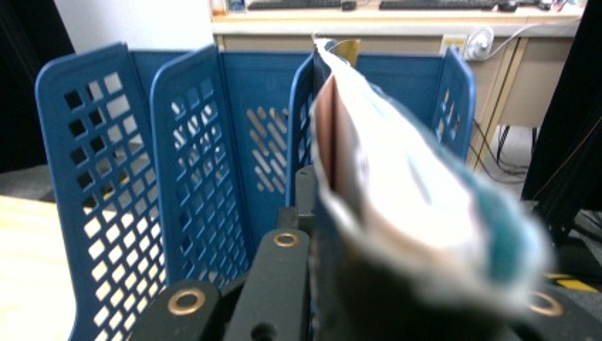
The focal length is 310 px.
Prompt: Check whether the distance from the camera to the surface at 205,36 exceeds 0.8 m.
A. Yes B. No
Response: A. Yes

